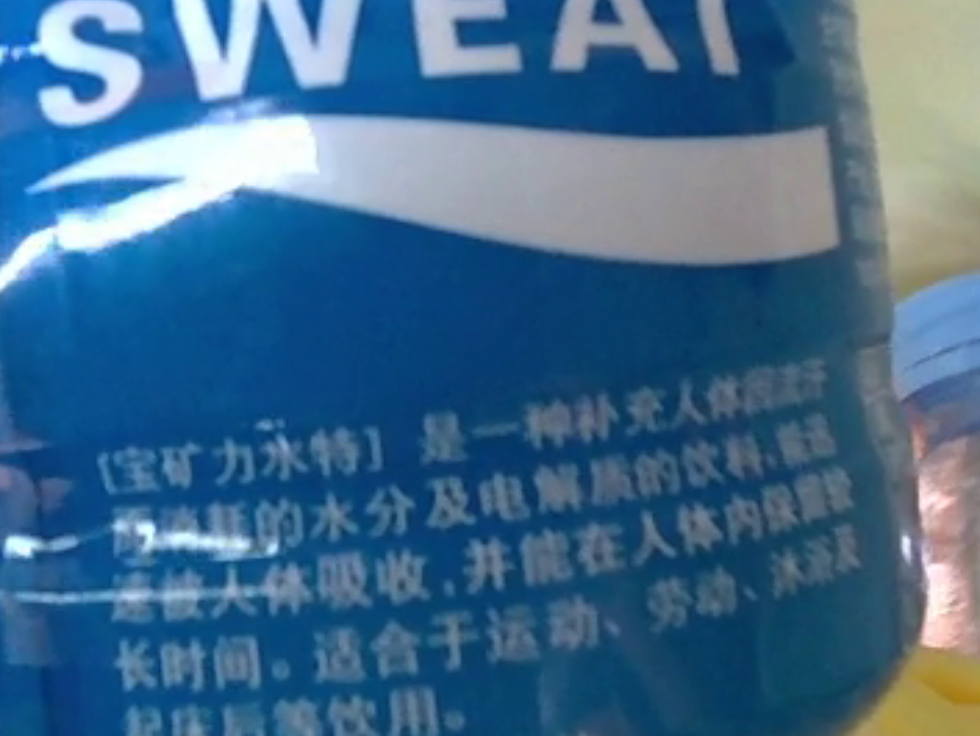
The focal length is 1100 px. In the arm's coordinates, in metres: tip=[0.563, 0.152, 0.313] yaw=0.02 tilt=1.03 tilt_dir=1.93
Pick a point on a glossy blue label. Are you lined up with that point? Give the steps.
Glossy blue label: pixel (373, 279)
Where the gripper would land if it went straight down: (442, 696)
Gap right in the picture ~ 0.022 m (measured parallel to the ground, though from here the point appears left of the landing spot)
Gap up in the picture ~ 0.014 m
Picture right, in the arm's axes = (cos(yaw), sin(yaw)) = (cos(0.02), sin(0.02)) = (1.000, 0.020)
Picture up, in the arm's axes = (-sin(yaw), cos(yaw)) = (-0.020, 1.000)
Move = gap right * picture right + gap up * picture up = 0.022 * (1.000, 0.020) + 0.014 * (-0.020, 1.000) = (0.022, 0.014) m
Target = tip + move = (0.563, 0.152) + (0.022, 0.014) = (0.585, 0.166) m
Length of the move = sqrt(0.022**2 + 0.014**2) = 0.026 m
Lined up (within 0.02 m)? 0.026 >= 0.02, so no
